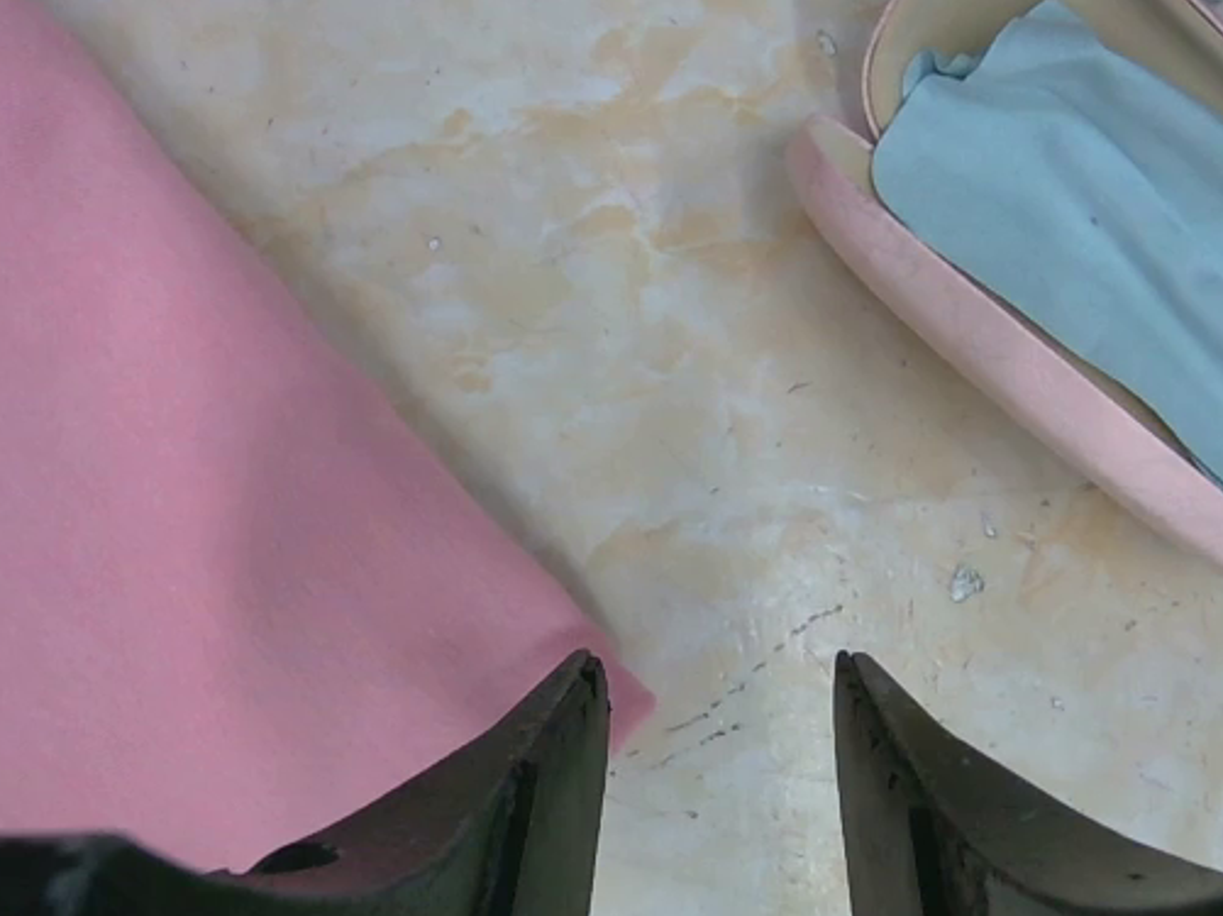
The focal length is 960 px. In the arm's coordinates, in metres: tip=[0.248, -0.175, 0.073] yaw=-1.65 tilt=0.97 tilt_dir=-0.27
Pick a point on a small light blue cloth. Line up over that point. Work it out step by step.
Small light blue cloth: at (1080, 186)
Going straight down, the gripper lands at: (652, 663)
Error right in the image: about 0.093 m
Error up in the image: about 0.106 m
Image right, in the arm's axes = (cos(yaw), sin(yaw)) = (cos(-1.65), sin(-1.65)) = (-0.079, -0.997)
Image up, in the arm's axes = (-sin(yaw), cos(yaw)) = (0.997, -0.079)
Move = error right * image right + error up * image up = 0.093 * (-0.079, -0.997) + 0.106 * (0.997, -0.079) = (0.098, -0.101) m
New position = tip + move = (0.248, -0.175) + (0.098, -0.101) = (0.346, -0.276) m
Length of the move = sqrt(0.098^2 + (-0.101)^2) = 0.141 m
Lined up before moving (within 0.02 m)? 0.141 >= 0.02, so no
